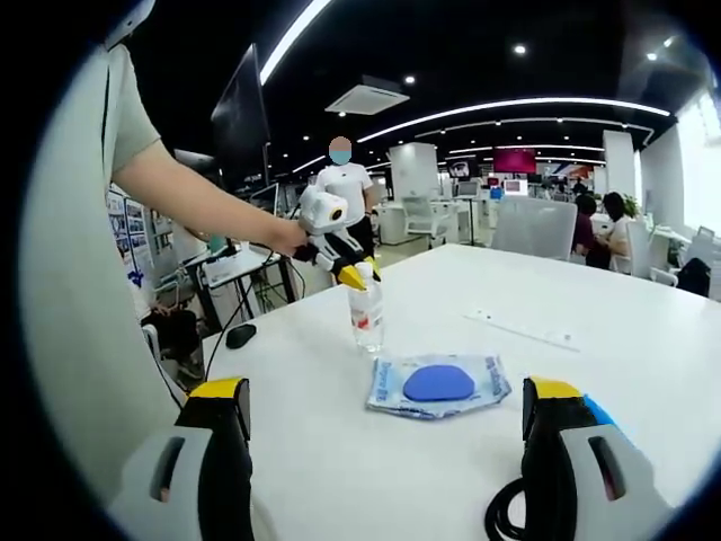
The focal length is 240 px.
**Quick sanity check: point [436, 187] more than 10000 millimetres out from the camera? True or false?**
false

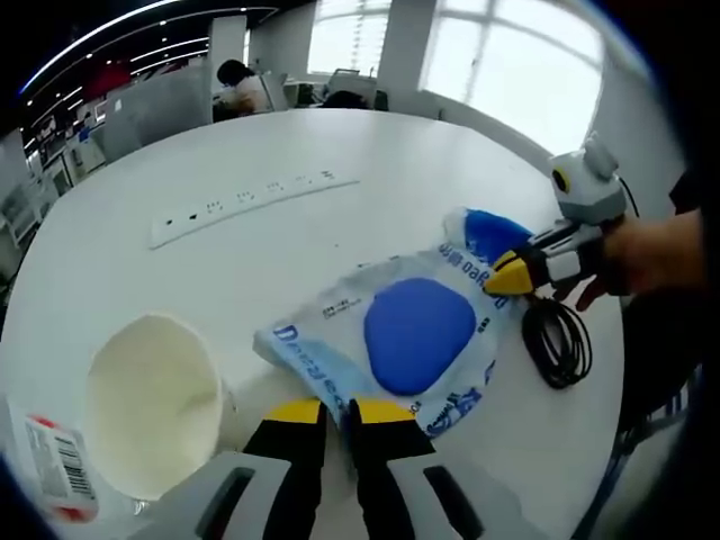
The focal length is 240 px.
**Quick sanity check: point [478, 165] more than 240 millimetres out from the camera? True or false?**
true

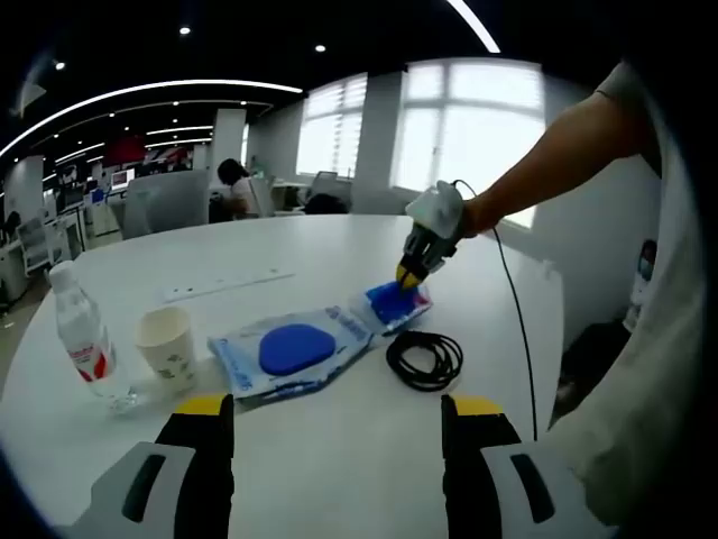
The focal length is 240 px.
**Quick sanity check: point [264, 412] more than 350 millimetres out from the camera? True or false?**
false

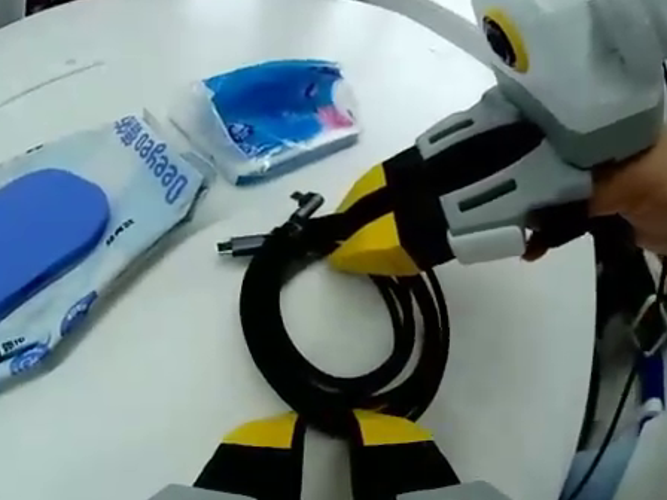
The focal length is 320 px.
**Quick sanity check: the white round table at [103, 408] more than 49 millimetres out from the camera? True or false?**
true

